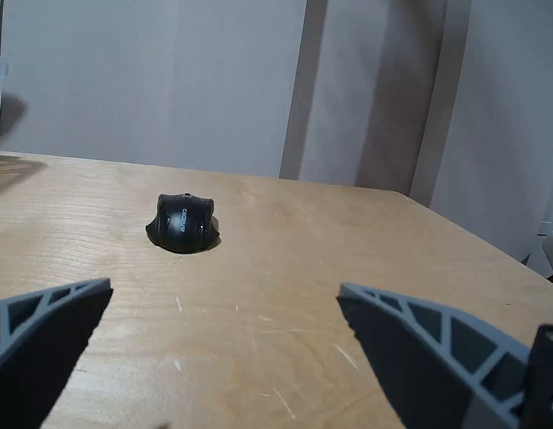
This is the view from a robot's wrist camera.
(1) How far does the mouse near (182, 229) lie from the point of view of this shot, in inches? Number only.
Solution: 13
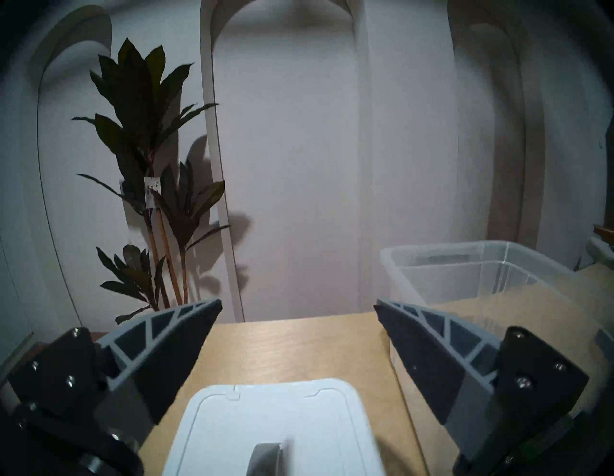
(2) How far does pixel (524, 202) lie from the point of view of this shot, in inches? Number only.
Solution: 58
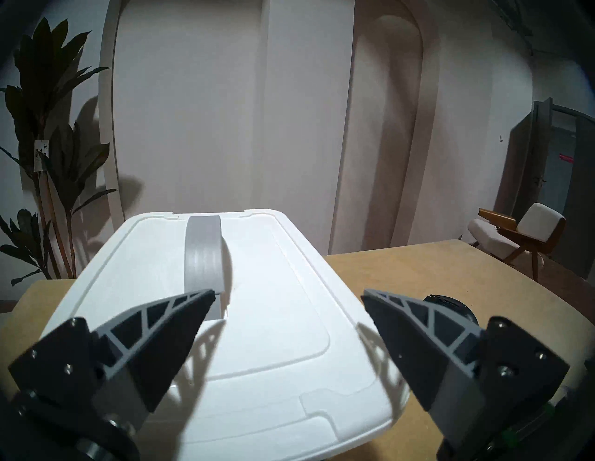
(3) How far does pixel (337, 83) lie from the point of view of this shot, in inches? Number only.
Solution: 48
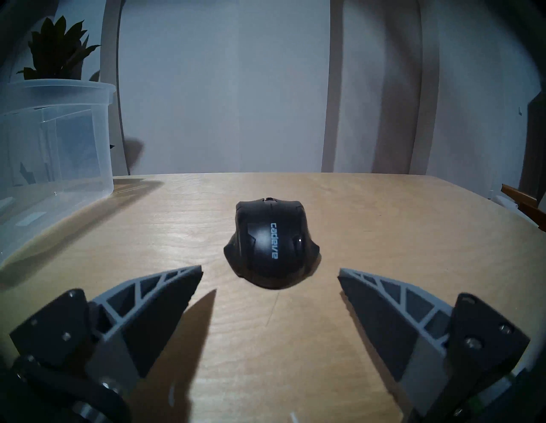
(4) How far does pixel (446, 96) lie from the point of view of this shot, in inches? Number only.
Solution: 46
